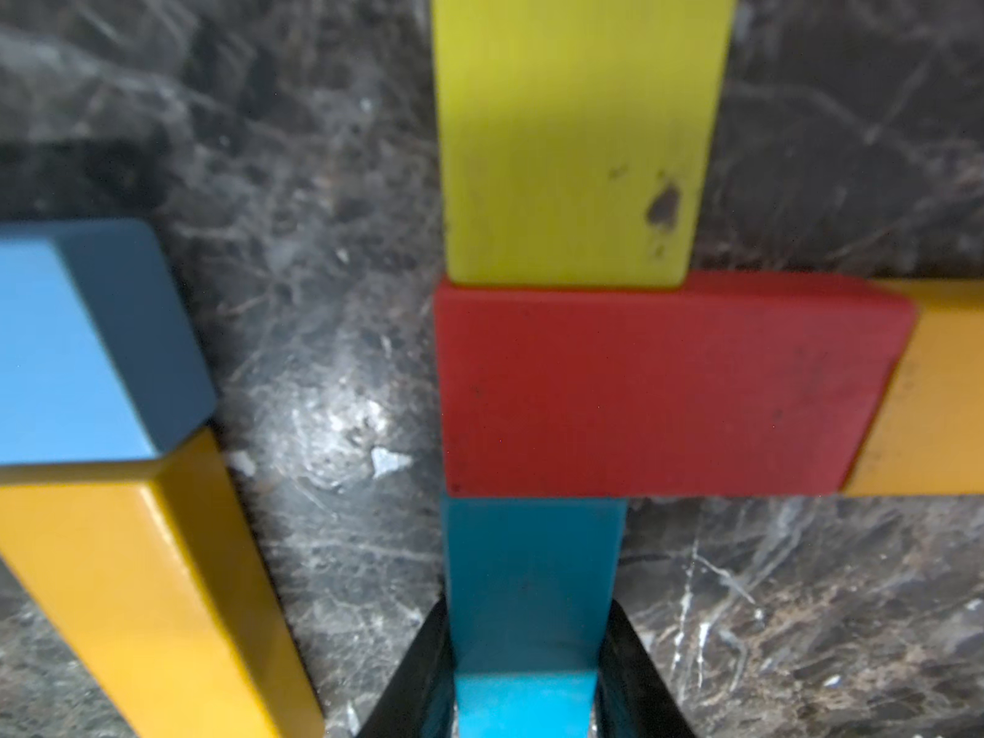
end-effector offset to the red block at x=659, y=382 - right: 2 centimetres, up: 6 centimetres, back: 1 centimetre
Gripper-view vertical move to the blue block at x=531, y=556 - up
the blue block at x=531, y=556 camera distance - 7 centimetres
